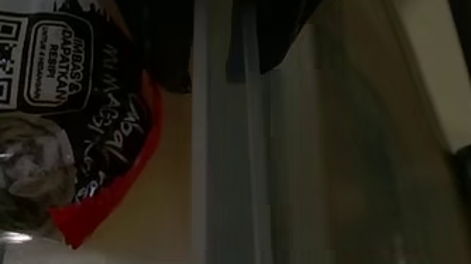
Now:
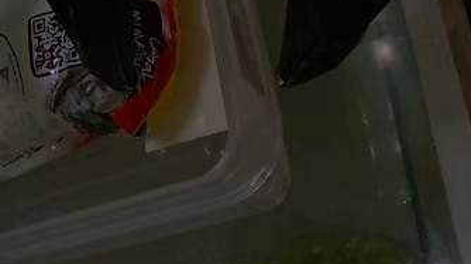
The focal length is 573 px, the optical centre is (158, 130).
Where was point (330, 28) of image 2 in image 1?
on the gripper
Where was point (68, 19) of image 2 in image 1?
on the gripper
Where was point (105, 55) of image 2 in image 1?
on the gripper
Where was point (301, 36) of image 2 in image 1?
on the gripper
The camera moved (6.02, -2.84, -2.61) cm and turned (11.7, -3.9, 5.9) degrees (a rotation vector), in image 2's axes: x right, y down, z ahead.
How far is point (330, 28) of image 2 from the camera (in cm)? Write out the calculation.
In image 1: it moves with the camera, so can't triangulate
Estimated depth ≈ 8.7 cm
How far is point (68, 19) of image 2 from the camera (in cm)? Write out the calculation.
In image 1: it moves with the camera, so can't triangulate
Estimated depth ≈ 8.7 cm
